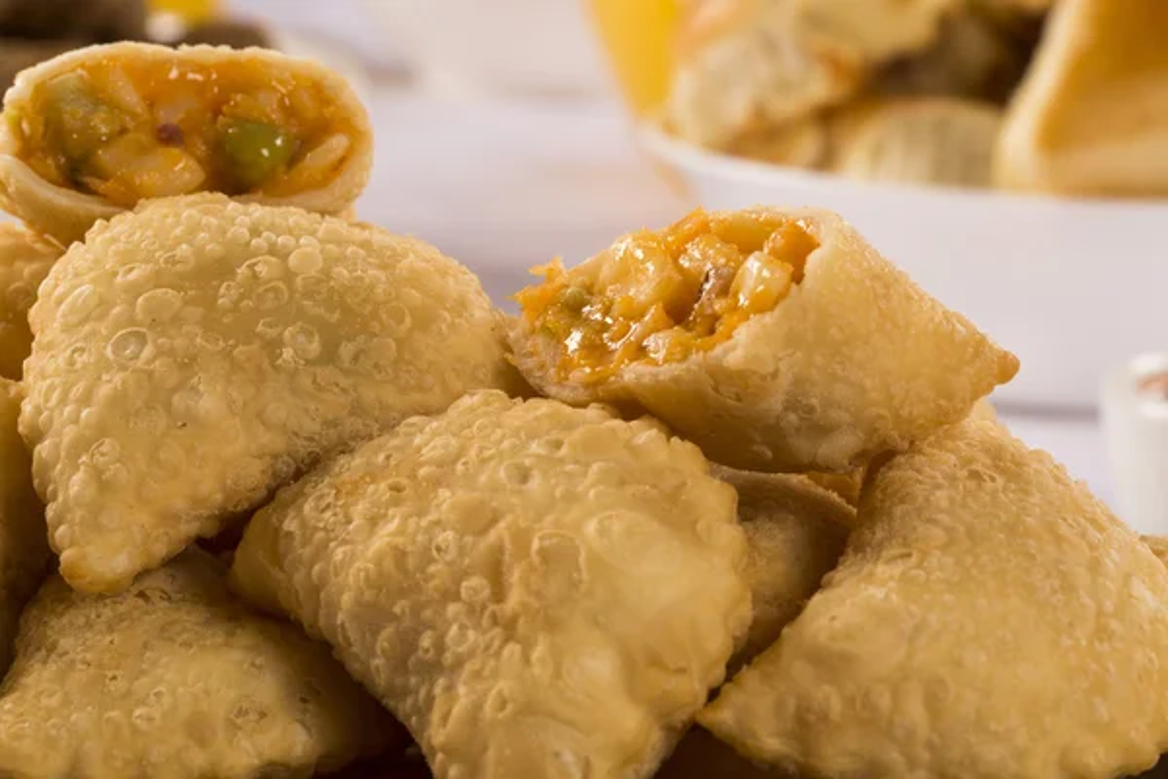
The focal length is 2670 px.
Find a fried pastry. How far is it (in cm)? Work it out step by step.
Location: (756, 341)
Edges: (522, 310), (1013, 372)
Size in pixels = sqrt((1013 - 522)^2 + (372 - 310)^2) = 495 px
Real size ≈ 6.6 cm
Distance from the camera = focal length * real size / size in pixels = 2670 * 6.6 / 495 = 35.6 cm
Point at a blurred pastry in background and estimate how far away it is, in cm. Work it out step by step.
Location: (917, 141)
Edges: (832, 141), (995, 139)
Size in pixels = sqrt((995 - 832)^2 + (141 - 139)^2) = 163 px
Real size ≈ 4.2 cm
Distance from the camera = focal length * real size / size in pixels = 2670 * 4.2 / 163 = 68.8 cm
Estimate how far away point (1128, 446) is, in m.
0.560
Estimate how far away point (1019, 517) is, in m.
0.350
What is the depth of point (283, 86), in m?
0.398
